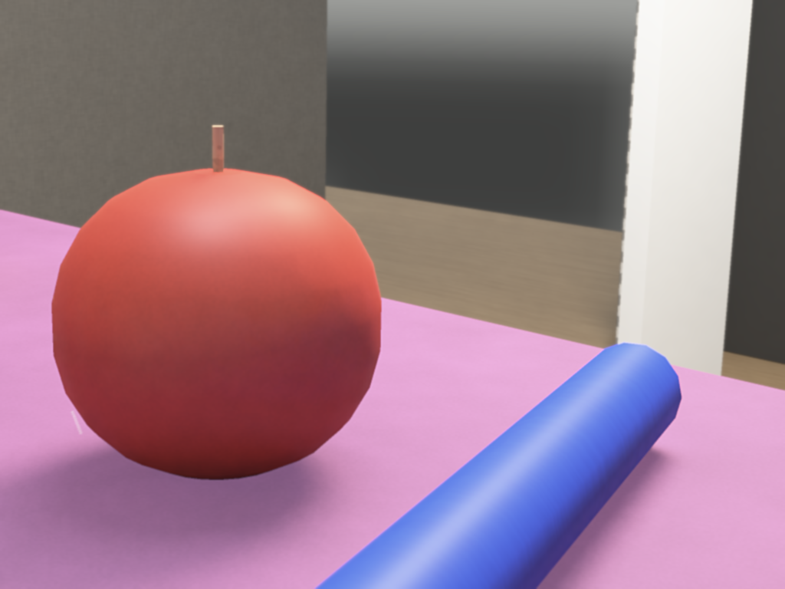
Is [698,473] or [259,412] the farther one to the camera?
[698,473]

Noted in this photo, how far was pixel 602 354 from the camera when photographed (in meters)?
0.307

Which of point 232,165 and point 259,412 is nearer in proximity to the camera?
point 259,412

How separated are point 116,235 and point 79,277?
0.039 ft

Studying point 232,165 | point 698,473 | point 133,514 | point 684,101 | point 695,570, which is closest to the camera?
point 695,570

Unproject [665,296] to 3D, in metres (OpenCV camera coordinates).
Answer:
(0.336, 0.002, 1.548)

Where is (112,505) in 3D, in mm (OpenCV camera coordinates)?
(-60, 45, 269)

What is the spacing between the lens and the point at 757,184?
3.383 metres

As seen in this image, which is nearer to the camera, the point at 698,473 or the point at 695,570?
the point at 695,570

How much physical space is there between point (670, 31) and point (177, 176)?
1.266m

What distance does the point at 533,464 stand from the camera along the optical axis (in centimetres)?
23.0

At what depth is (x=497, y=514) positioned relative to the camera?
0.684ft

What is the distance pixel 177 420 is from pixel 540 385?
5.45 inches

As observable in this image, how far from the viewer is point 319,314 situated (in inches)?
10.21

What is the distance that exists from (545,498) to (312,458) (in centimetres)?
9.0

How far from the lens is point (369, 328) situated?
0.273 meters

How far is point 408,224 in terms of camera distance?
18.074 ft

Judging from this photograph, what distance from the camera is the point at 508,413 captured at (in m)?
0.337

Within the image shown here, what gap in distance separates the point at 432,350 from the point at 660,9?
1.136 metres

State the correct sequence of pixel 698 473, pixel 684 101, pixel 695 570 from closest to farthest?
1. pixel 695 570
2. pixel 698 473
3. pixel 684 101

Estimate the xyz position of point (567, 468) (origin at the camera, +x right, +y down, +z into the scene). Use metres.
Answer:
(0.033, 0.033, 0.236)

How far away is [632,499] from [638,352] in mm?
41

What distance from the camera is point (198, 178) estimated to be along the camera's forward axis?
273 mm
